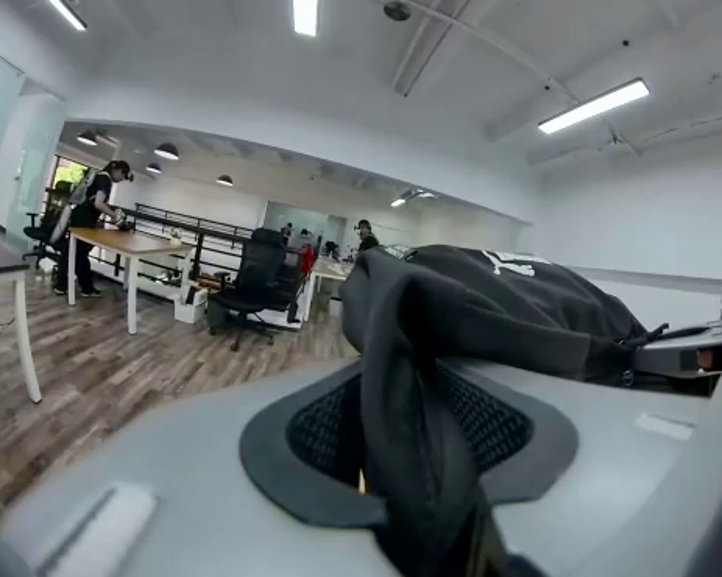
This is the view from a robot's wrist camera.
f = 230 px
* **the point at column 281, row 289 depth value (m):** 3.0
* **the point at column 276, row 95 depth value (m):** 2.4
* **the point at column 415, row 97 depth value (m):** 2.6
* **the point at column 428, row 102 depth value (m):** 2.7
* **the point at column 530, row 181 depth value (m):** 3.1
